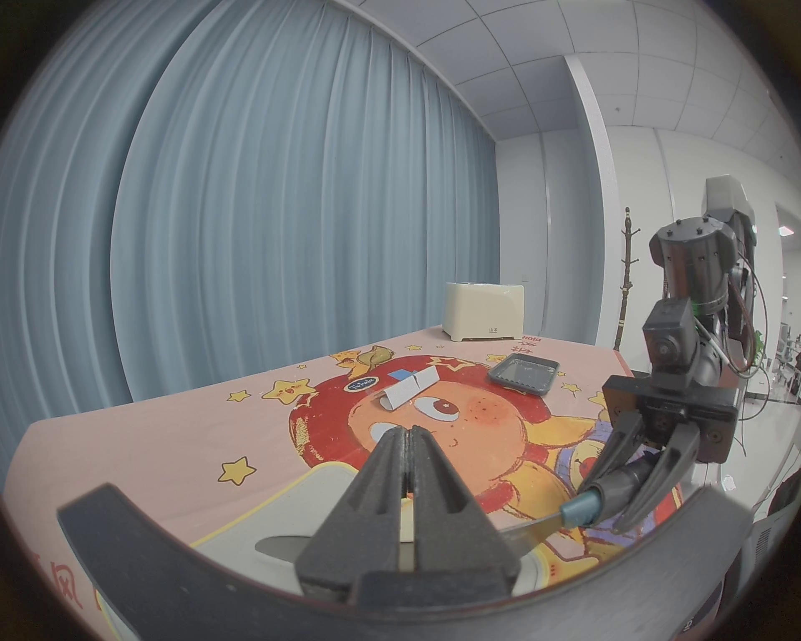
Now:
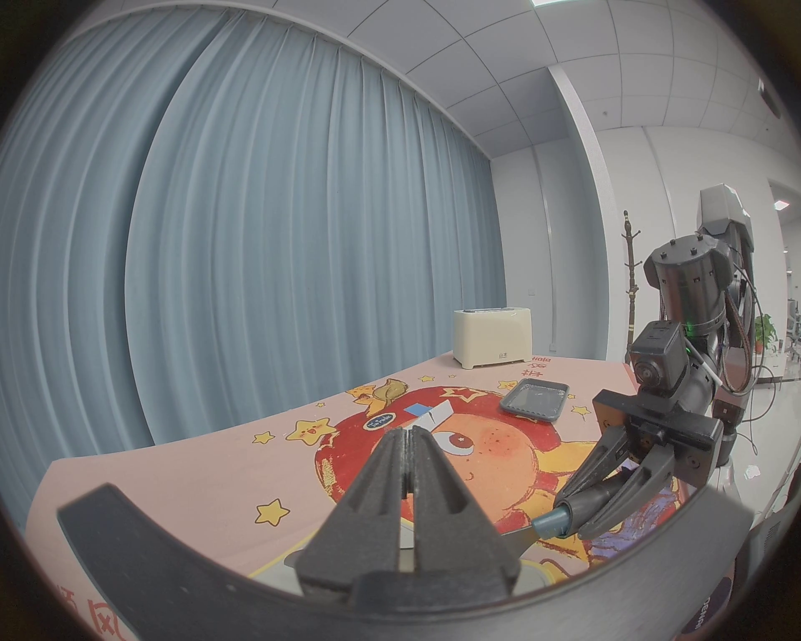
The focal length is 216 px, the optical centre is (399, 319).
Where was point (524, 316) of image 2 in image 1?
[518, 294]
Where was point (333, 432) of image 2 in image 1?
[312, 392]
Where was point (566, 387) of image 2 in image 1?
[556, 364]
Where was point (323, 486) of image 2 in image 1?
[294, 445]
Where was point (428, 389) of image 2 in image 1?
[415, 357]
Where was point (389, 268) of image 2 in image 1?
[383, 239]
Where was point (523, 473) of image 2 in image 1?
[511, 444]
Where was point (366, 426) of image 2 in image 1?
[347, 388]
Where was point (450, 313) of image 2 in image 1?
[442, 288]
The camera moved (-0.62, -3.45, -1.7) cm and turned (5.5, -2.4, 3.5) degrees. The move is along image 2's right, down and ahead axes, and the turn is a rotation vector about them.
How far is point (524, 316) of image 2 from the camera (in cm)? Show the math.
Match in image 1: (518, 294)
Lens distortion: too large to triangulate
Depth by eye ≈ 59.8 cm
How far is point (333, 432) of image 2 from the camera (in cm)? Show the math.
Match in image 1: (312, 392)
Lens distortion: too large to triangulate
Depth by eye ≈ 32.3 cm
